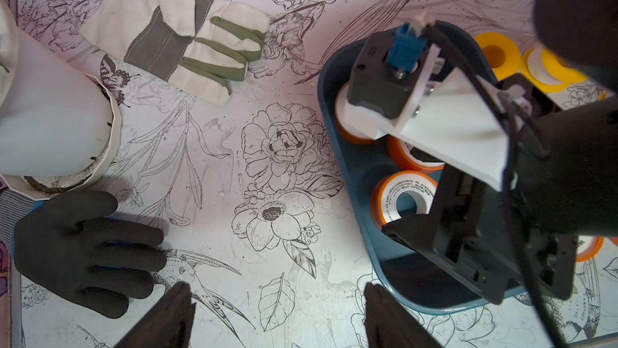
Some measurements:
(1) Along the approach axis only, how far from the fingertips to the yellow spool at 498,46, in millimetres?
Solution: 237mm.
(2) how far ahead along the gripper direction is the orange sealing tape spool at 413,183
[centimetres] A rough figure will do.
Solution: 15cm.
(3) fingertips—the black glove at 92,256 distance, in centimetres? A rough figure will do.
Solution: 28cm.
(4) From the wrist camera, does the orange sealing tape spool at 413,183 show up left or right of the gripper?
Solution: Right.
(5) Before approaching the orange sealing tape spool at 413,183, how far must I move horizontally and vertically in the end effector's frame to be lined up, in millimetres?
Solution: 142mm right and 47mm down.
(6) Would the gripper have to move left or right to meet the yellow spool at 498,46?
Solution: Right.
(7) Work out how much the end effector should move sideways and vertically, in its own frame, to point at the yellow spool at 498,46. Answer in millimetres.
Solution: 251mm right and 73mm up.
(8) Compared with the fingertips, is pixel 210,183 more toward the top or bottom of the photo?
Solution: Top.
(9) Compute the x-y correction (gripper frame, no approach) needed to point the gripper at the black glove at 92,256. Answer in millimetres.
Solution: 212mm left and 125mm down.
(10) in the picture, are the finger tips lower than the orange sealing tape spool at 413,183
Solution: Yes.
